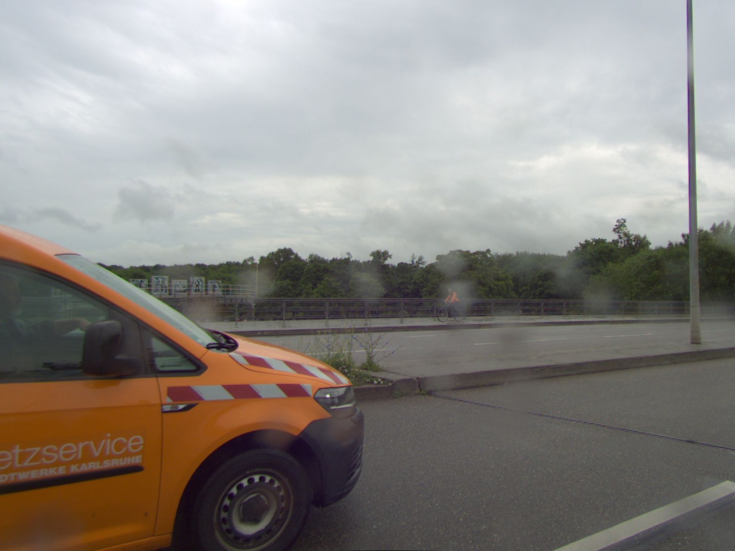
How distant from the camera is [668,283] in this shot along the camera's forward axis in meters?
44.9

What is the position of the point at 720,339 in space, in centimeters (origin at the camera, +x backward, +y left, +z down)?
(-1021, -834, 144)

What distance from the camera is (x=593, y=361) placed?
307 inches

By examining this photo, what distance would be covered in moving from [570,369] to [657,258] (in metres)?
44.7

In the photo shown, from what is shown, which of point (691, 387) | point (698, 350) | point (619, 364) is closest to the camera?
point (691, 387)

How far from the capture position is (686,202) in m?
10.7

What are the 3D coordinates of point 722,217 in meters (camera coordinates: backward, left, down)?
(-49.62, -40.64, -6.31)

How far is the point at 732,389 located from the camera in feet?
19.9

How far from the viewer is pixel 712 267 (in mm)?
41780

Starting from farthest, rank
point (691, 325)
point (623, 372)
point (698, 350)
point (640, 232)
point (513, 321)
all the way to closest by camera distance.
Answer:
1. point (640, 232)
2. point (513, 321)
3. point (691, 325)
4. point (698, 350)
5. point (623, 372)

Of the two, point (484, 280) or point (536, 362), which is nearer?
point (536, 362)

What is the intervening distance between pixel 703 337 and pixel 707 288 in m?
40.9

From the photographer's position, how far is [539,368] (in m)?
7.15

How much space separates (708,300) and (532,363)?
46700mm

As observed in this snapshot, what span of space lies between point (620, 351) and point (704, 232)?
47.1m

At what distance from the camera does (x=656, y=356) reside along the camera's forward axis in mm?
8679

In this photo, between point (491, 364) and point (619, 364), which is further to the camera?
point (619, 364)

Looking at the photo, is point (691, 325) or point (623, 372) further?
point (691, 325)

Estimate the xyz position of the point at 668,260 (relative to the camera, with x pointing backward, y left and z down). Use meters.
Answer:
(-43.23, -29.83, -1.47)

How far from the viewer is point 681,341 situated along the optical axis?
9.69m

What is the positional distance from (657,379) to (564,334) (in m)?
7.83

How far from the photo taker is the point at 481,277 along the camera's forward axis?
255 ft

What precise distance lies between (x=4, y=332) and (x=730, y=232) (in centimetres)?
6230
